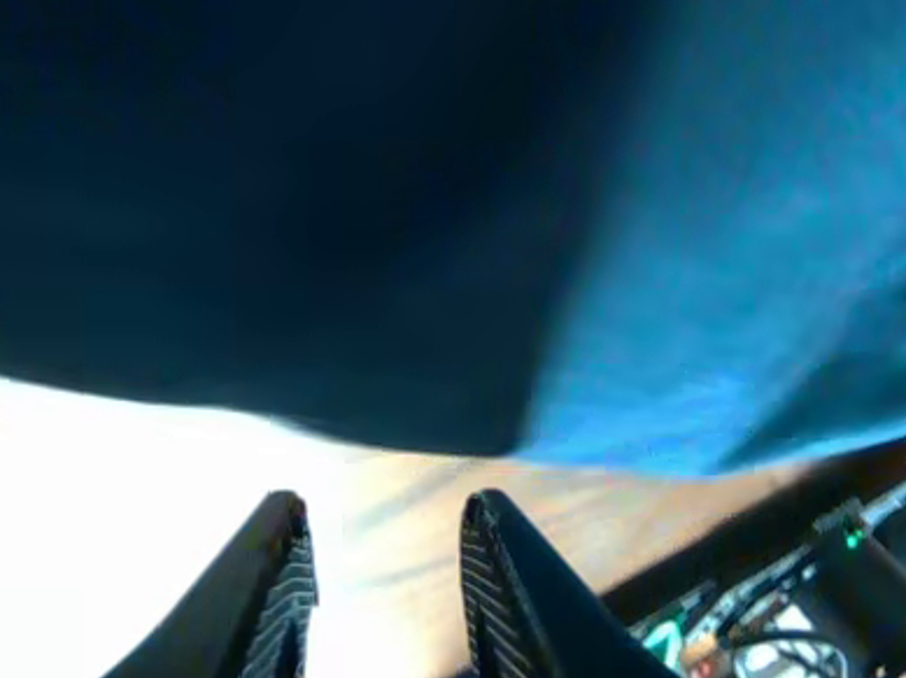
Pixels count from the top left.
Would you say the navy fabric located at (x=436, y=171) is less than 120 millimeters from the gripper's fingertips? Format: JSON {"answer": true}
